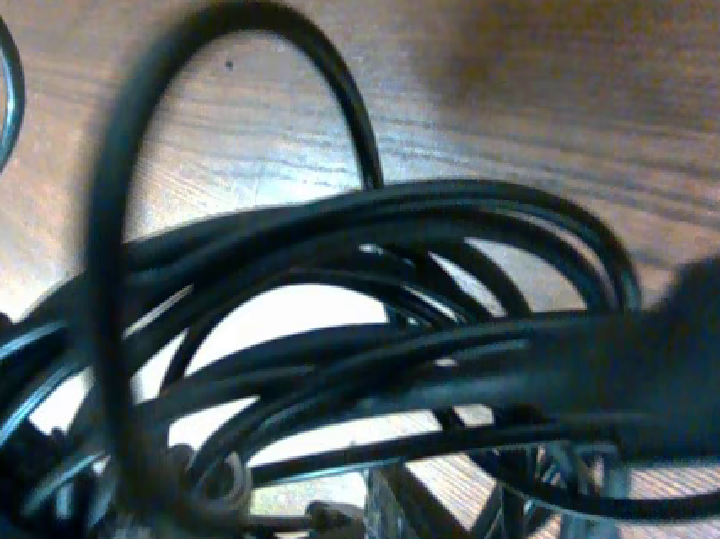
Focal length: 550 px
The spot at (81, 159) has a depth from the camera of 28.8 cm.
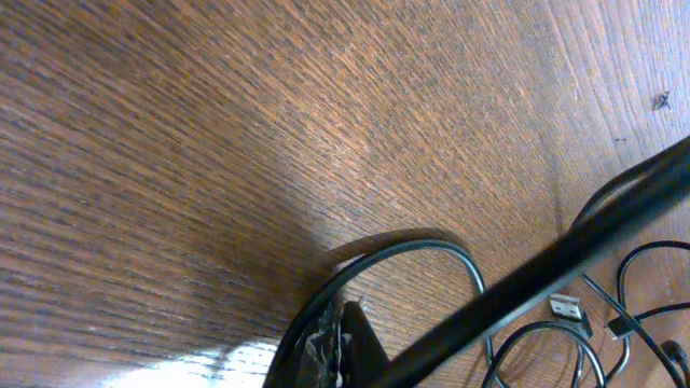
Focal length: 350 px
The spot at (673, 285) has a depth from the camera of 28.6 cm.
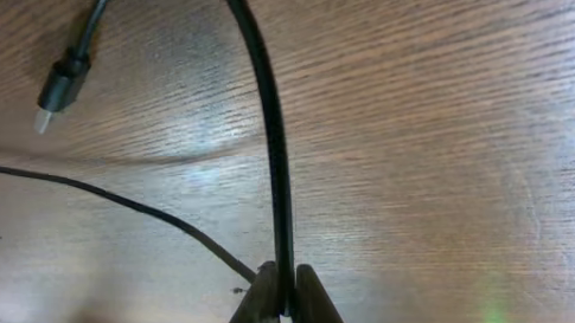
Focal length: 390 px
The spot at (88, 60) has a depth from the camera of 13.3 cm.
